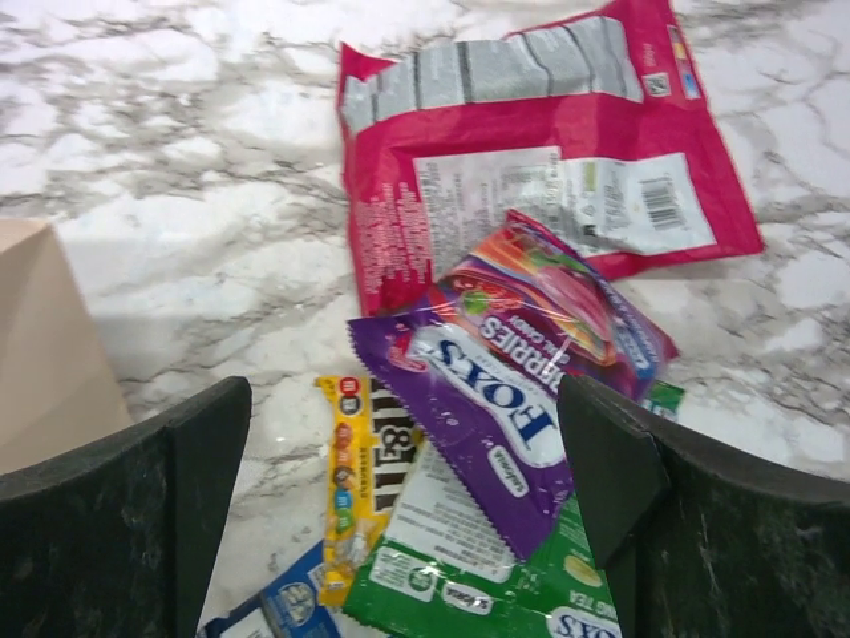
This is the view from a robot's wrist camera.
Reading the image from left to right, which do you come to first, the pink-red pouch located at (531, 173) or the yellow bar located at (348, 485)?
the yellow bar
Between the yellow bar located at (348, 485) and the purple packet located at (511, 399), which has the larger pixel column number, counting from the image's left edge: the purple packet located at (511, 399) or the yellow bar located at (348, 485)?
the purple packet
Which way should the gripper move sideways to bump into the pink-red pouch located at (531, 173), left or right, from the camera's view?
right
